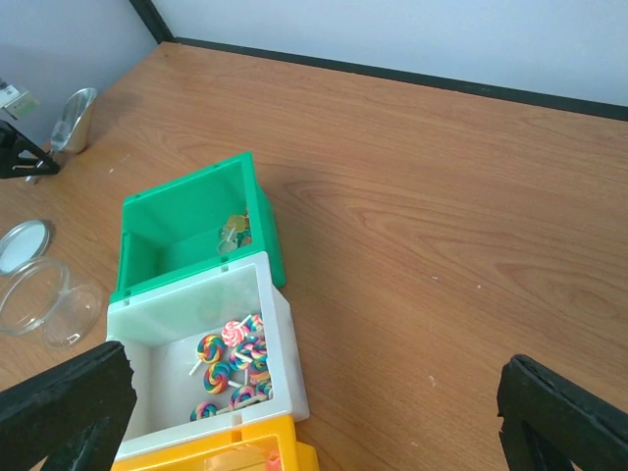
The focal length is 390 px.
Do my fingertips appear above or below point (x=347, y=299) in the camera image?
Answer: Below
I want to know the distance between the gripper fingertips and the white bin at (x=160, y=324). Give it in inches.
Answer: 11.1 inches
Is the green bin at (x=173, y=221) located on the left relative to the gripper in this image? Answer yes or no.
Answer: Yes
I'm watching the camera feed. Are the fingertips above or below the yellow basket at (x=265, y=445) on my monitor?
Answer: Above
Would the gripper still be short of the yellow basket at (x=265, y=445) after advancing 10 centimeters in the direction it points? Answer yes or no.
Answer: No
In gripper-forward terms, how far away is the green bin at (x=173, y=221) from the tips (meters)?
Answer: 0.304 meters
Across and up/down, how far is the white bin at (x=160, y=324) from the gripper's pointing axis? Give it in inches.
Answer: Left by 5.5 inches, then down by 5.8 inches
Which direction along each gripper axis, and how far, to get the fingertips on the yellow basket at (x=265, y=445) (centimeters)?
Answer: Left by 3.3 centimeters, then down by 14.9 centimeters, then forward by 8.5 centimeters
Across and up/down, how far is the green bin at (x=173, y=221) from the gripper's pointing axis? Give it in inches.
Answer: Left by 6.3 inches, then down by 3.7 inches
